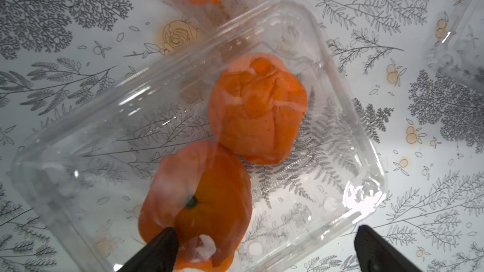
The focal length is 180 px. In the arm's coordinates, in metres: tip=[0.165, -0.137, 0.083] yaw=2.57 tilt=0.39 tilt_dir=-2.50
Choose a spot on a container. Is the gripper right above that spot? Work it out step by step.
Container: at (84, 170)
Going straight down, the gripper lands at: (253, 181)
Error right in the image ≈ -0.138 m
Error up in the image ≈ 0.013 m
Image right, in the arm's axes = (cos(yaw), sin(yaw)) = (cos(2.57), sin(2.57)) = (-0.841, 0.541)
Image up, in the arm's axes = (-sin(yaw), cos(yaw)) = (-0.541, -0.841)
Move = error right × image right + error up × image up = -0.138 × (-0.841, 0.541) + 0.013 × (-0.541, -0.841) = (0.109, -0.086) m
Goal = tip + move = (0.165, -0.137) + (0.109, -0.086) = (0.274, -0.223) m
Distance to move = √(0.109² + (-0.086)²) = 0.139 m
Lined up (within 0.02 m)? 0.139 ≥ 0.02, so no
